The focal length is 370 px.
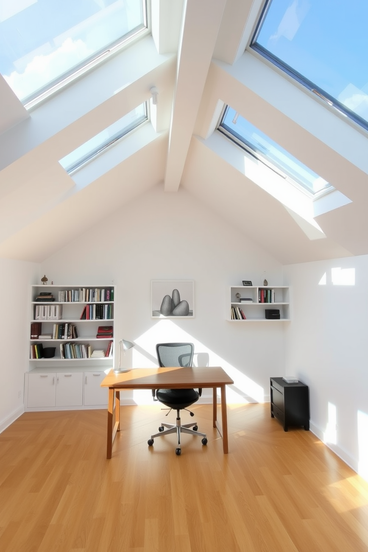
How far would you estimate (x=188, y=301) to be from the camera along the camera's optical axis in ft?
19.9

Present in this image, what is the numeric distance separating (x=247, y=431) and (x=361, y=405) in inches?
62.9

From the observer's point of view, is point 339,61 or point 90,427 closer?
point 339,61

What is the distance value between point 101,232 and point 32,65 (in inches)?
146

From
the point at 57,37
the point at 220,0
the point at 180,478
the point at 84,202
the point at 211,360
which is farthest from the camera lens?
the point at 211,360

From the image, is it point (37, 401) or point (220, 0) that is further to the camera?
point (37, 401)

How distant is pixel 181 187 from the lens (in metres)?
6.21

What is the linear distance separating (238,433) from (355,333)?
197 cm

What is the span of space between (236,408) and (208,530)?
3003mm

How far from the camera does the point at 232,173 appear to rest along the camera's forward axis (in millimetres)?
4388

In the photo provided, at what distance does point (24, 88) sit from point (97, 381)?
4.20 m

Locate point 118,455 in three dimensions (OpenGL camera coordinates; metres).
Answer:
(-0.73, -2.00, -4.08)

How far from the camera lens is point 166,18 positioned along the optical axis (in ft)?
8.25

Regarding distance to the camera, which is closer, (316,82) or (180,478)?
(316,82)

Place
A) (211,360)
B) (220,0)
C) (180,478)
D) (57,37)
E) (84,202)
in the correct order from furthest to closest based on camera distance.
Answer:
1. (211,360)
2. (84,202)
3. (180,478)
4. (57,37)
5. (220,0)

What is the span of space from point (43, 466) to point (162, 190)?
433 centimetres

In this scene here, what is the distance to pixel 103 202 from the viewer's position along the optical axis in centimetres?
525

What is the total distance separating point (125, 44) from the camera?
2.88m

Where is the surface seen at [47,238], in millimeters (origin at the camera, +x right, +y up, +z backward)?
(-1888, 514, -5056)

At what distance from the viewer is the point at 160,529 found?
2.83m

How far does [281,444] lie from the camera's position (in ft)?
14.4

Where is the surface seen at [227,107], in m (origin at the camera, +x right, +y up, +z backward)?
(0.44, 1.71, -3.73)

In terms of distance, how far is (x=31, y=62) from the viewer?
2427mm
